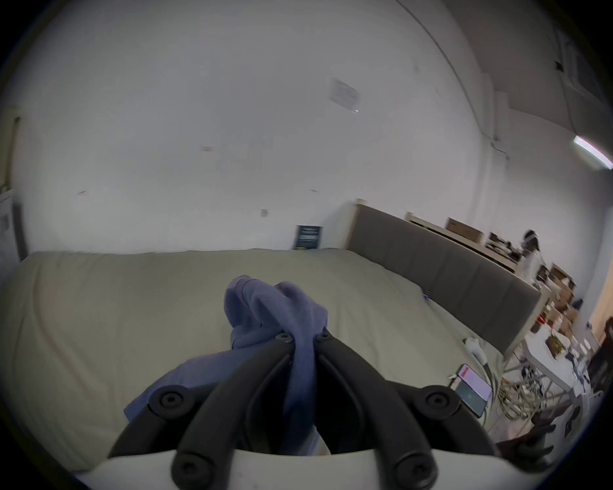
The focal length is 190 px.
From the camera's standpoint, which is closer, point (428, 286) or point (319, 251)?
point (428, 286)

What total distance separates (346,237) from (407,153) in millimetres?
958

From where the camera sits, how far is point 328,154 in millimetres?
995

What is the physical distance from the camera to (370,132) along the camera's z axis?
1069 millimetres

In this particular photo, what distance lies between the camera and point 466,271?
589 mm

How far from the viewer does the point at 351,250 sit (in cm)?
118.2

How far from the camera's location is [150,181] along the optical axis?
59.3 centimetres

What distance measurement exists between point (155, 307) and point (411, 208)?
202.6cm

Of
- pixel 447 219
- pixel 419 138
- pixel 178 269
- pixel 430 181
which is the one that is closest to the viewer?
pixel 178 269

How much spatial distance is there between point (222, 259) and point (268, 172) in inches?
18.64

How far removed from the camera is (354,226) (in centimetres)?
117.5

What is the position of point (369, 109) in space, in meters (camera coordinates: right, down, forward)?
(0.424, -0.908, 0.984)

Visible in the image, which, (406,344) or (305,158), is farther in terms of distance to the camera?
(305,158)

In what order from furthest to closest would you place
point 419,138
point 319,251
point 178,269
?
1. point 419,138
2. point 319,251
3. point 178,269

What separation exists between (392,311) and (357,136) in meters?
1.03

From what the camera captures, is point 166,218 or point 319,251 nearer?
point 166,218

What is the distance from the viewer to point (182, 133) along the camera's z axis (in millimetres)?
588

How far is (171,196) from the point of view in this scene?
672mm

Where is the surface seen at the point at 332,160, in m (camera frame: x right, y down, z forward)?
(0.157, -0.498, 1.024)

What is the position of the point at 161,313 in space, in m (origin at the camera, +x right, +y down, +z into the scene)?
(-0.398, 0.188, 0.388)

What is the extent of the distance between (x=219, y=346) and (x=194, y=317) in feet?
0.39

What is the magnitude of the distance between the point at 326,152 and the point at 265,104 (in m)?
0.44

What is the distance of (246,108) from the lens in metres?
0.68
